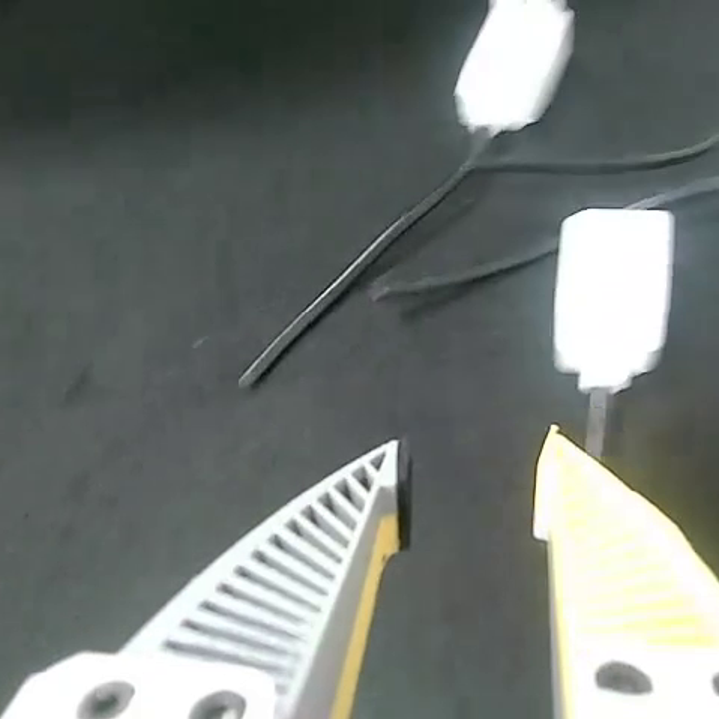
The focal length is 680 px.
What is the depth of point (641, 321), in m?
0.199
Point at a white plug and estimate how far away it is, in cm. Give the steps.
Location: (517, 60)
Edges: (473, 46), (557, 82)
Size in pixels = √((557 - 473)² + (82 - 46)²) = 91 px
Actual size ≈ 3.6 cm
Depth = focal length × actual size / size in pixels = 680 × 3.6 / 91 = 26.9 cm
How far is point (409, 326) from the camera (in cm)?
22.9
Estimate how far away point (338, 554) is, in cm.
9.9
